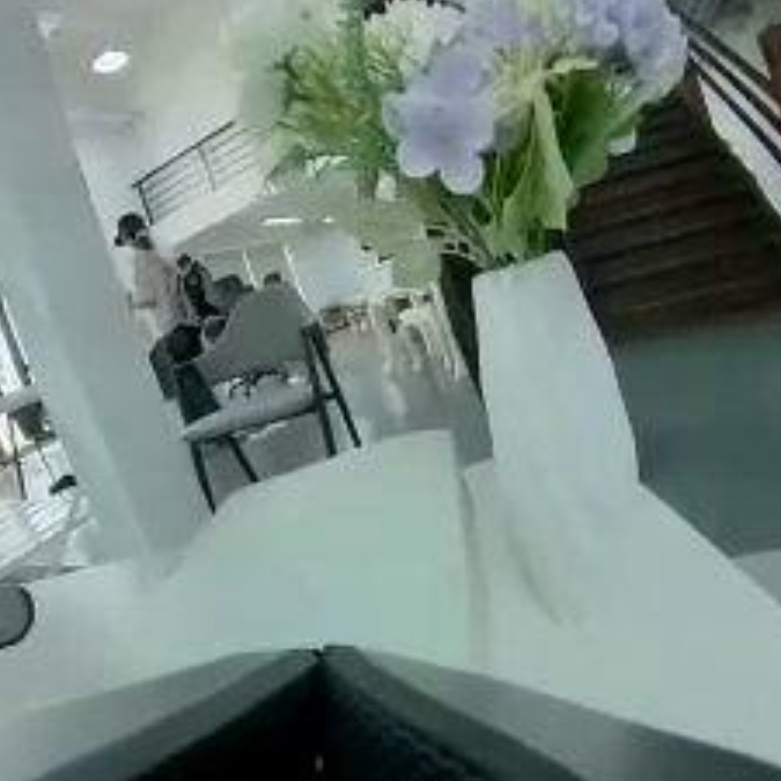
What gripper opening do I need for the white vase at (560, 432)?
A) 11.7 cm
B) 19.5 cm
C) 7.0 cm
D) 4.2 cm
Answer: C
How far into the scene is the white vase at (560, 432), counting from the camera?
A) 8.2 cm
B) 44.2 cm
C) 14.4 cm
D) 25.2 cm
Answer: D
